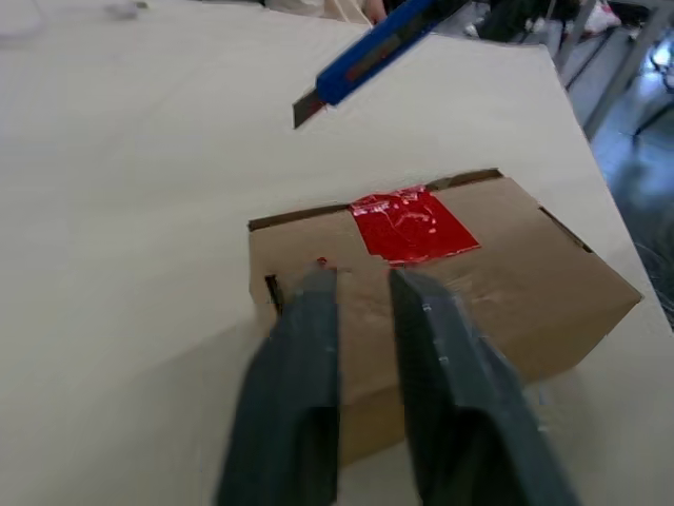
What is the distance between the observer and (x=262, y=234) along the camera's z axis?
177 millimetres

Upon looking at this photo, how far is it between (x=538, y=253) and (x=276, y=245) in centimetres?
11.4

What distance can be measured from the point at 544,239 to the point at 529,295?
0.040 m

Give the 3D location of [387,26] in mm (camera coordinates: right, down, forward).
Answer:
(18, -81, 146)

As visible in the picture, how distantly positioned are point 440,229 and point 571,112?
0.356 metres

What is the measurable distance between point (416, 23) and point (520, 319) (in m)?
0.113

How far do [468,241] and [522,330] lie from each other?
0.046m

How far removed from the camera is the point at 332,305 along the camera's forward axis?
0.075 metres

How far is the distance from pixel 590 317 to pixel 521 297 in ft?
0.088

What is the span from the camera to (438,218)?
0.188m

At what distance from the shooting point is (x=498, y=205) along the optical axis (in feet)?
0.662

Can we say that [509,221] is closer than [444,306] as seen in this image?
No

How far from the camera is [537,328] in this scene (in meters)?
0.152

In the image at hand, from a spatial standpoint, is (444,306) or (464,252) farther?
(464,252)

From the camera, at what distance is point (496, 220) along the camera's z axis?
0.635 feet

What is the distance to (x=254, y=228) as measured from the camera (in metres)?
0.182

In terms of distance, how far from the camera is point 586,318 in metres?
0.159

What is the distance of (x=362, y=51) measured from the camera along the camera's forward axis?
0.483 feet

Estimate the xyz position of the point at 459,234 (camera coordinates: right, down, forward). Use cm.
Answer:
(5.4, -0.9, 18.3)

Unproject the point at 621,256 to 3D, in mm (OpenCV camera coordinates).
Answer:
(195, 1, 281)
